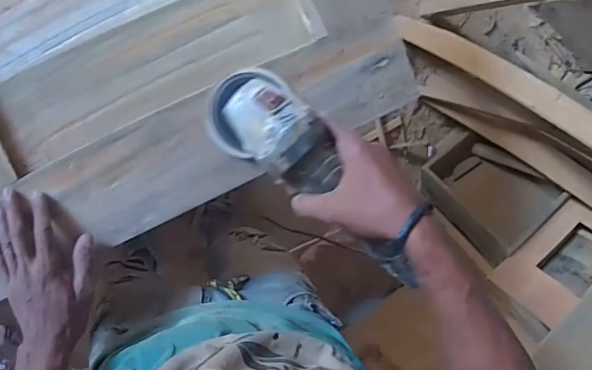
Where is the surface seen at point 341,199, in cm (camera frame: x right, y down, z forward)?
(4.1, 1.3, 42.4)

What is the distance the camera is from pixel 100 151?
1.550 feet

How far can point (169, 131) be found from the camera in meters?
0.498

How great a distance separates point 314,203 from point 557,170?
1.399m

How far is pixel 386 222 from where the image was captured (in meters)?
0.407

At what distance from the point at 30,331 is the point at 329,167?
0.338 m

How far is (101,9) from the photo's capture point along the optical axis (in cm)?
45.8

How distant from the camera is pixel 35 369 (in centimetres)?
38.1

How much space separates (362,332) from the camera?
5.209ft

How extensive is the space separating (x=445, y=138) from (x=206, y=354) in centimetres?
150.1

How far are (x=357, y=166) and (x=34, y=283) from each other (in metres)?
0.335

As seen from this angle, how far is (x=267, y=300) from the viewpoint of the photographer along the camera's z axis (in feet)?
1.958

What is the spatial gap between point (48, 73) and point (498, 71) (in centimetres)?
125.9

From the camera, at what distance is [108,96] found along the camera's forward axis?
482 millimetres

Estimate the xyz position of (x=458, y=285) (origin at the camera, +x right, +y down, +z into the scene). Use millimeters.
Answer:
(142, 85, 387)

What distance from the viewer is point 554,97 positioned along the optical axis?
1136 mm

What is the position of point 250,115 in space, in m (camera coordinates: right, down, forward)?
(-0.042, -0.064, 0.431)
